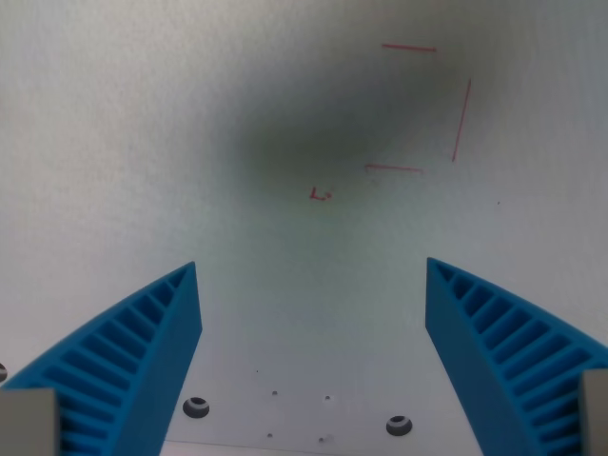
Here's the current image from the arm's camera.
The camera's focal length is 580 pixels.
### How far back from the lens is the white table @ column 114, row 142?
12.8 inches.

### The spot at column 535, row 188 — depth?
13.3 inches.

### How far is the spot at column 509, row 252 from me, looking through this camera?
14.0 inches.

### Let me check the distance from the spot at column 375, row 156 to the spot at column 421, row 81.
1.9 inches.

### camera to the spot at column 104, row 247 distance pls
13.8 inches.

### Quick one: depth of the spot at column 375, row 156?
13.0 inches.

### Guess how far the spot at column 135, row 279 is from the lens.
14.2 inches.

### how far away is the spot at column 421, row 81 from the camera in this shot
12.3 inches.

